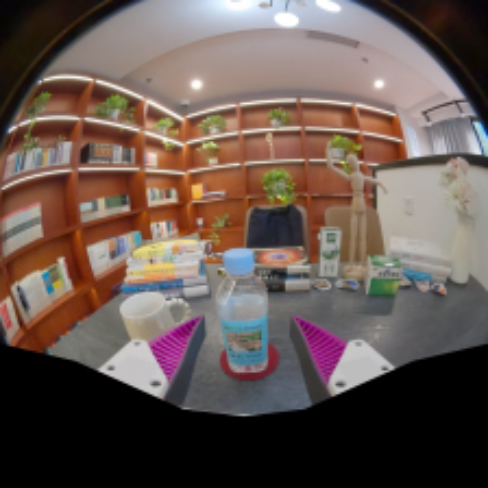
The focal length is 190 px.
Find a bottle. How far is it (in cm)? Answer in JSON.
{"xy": [245, 310], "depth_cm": 18.2}
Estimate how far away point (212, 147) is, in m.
2.20
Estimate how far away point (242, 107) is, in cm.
205.3
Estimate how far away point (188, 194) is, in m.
2.45
